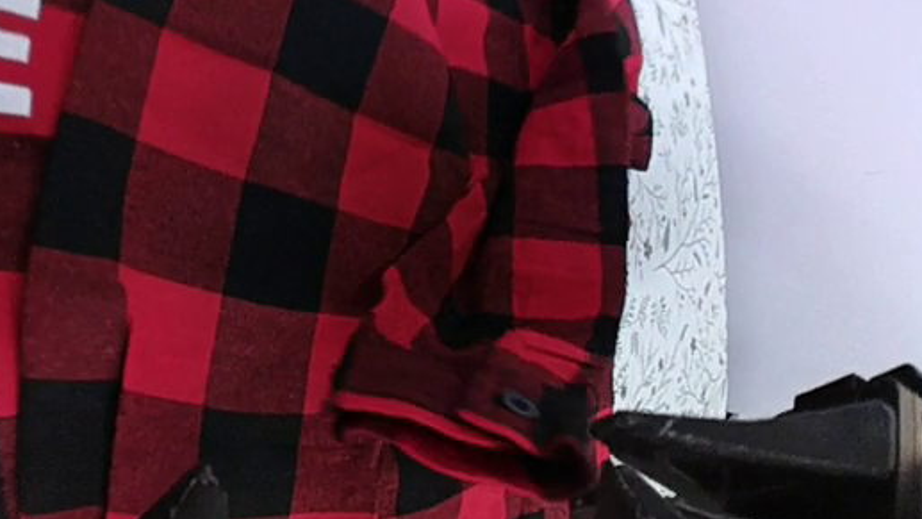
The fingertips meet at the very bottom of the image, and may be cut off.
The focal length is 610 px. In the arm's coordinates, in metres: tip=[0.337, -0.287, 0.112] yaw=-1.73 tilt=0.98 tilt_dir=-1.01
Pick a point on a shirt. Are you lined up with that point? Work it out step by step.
Shirt: pixel (321, 252)
Going straight down, the gripper lands at: (159, 399)
Offset right in the image ≈ 0.059 m
Offset up in the image ≈ 0.046 m
Image right, in the arm's axes = (cos(yaw), sin(yaw)) = (cos(-1.73), sin(-1.73)) = (-0.159, -0.987)
Image up, in the arm's axes = (-sin(yaw), cos(yaw)) = (0.987, -0.159)
Move = offset right · image right + offset up · image up = 0.059 · (-0.159, -0.987) + 0.046 · (0.987, -0.159) = (0.036, -0.066) m
Target = tip + move = (0.337, -0.287) + (0.036, -0.066) = (0.373, -0.353) m
Length of the move = √(0.036² + (-0.066)²) = 0.075 m
Lined up (within 0.02 m)? 0.075 ≥ 0.02, so no
